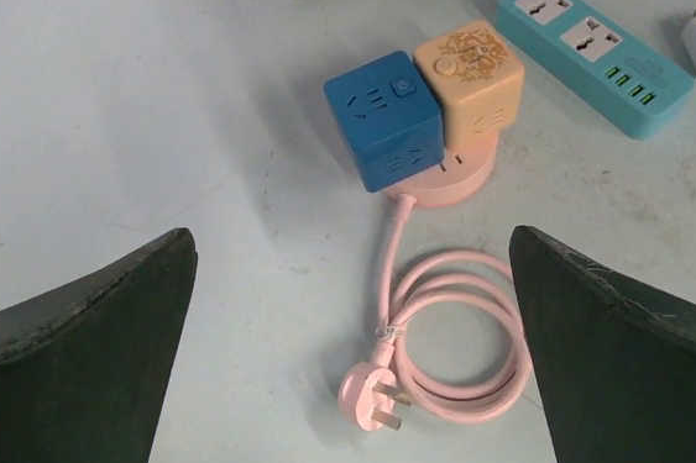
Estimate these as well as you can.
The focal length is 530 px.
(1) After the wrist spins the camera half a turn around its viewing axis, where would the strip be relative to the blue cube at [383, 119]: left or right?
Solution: left
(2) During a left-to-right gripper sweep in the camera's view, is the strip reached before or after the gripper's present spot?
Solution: after
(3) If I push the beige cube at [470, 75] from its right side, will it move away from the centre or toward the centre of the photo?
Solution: toward the centre
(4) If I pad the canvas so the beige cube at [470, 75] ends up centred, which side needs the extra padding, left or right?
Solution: right
